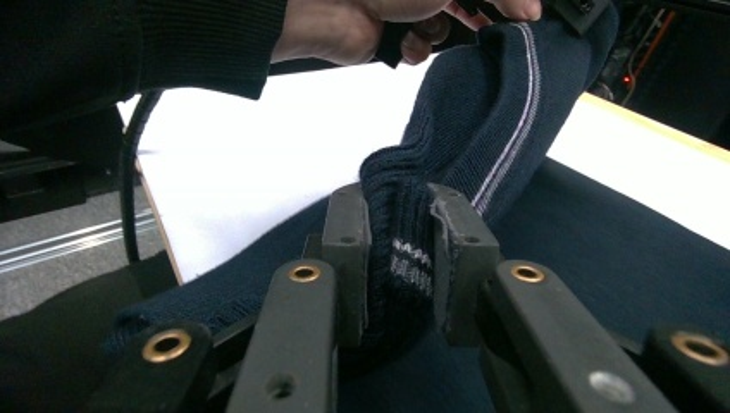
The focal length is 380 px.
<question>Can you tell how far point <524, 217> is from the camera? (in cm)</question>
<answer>25.6 centimetres</answer>
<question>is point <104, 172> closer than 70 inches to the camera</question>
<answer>yep</answer>
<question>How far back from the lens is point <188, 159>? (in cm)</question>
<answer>29.9 centimetres</answer>
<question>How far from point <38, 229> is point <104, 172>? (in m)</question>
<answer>0.244 metres</answer>
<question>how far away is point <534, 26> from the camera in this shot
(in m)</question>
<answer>0.216 metres</answer>
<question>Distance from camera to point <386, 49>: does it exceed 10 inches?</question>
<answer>nope</answer>
